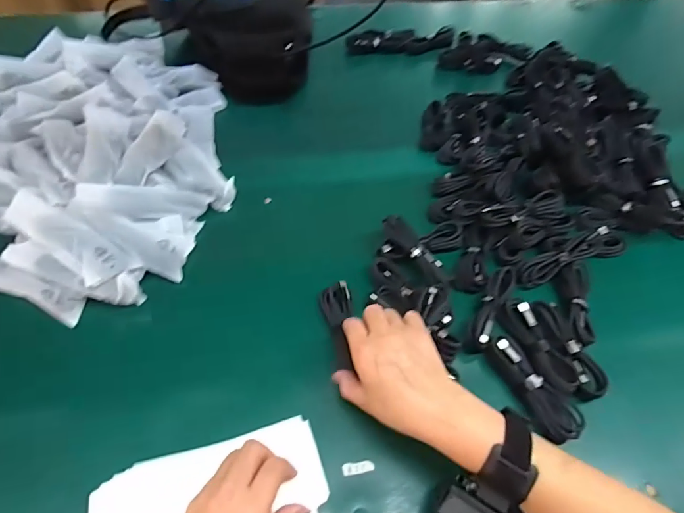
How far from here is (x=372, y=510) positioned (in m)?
0.38

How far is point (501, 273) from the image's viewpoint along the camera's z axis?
51.4 centimetres

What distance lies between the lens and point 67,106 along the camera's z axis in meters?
0.58

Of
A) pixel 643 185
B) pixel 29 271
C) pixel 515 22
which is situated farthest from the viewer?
pixel 515 22

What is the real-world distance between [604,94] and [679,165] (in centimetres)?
42.5

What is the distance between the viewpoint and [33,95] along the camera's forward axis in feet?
2.00

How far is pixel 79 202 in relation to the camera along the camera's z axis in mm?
487

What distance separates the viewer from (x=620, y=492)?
1.042 feet

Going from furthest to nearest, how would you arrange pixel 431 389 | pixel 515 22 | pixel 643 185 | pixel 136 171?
pixel 515 22 → pixel 643 185 → pixel 136 171 → pixel 431 389

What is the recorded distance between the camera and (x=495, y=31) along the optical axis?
220.8cm

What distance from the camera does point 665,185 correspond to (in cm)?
61.2

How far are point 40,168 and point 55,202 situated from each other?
0.293 ft

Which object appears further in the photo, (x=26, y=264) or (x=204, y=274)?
(x=204, y=274)

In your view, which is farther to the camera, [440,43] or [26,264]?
[440,43]

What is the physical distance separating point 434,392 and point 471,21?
7.879ft

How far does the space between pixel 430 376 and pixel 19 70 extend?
29.51 inches

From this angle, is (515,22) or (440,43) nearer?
(440,43)

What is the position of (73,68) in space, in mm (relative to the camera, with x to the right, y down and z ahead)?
(-413, -289, 641)

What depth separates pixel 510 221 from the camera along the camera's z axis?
54.0 centimetres

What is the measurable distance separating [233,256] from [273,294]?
0.08 meters

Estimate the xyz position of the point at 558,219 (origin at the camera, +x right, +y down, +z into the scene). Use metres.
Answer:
(0.279, -0.048, 0.566)

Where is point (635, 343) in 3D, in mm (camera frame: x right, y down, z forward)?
(587, 175, 882)

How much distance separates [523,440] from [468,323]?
15.2 centimetres
